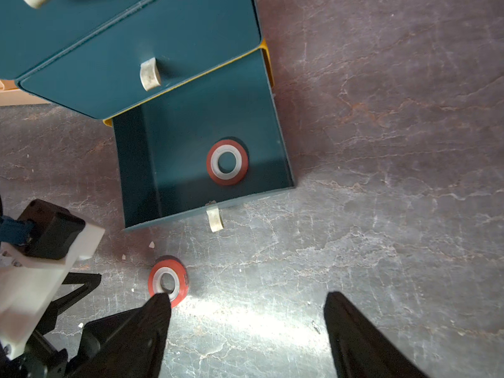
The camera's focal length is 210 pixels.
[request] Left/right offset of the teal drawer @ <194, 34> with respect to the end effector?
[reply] Left by 3.9 cm.
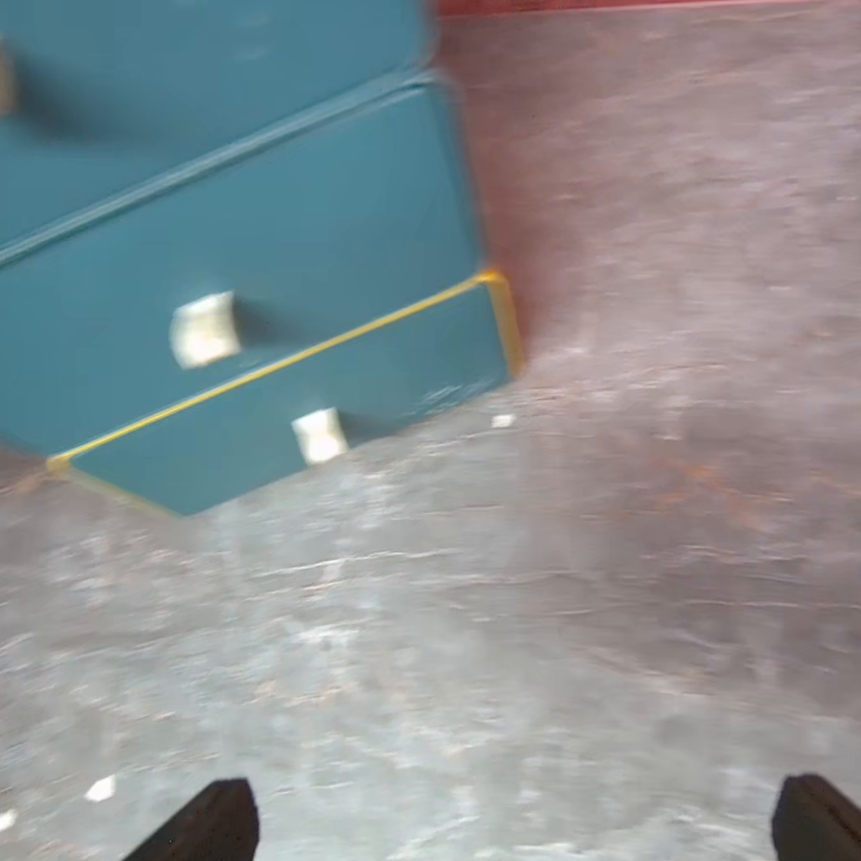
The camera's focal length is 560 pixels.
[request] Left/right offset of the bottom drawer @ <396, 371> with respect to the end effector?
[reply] Left by 4.9 cm.
